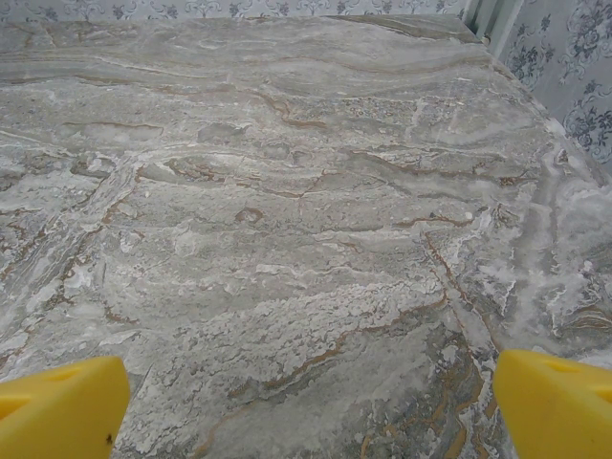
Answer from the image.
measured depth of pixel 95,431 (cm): 8
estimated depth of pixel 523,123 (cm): 27
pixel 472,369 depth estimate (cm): 16
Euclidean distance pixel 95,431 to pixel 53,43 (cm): 36
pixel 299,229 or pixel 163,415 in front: pixel 163,415
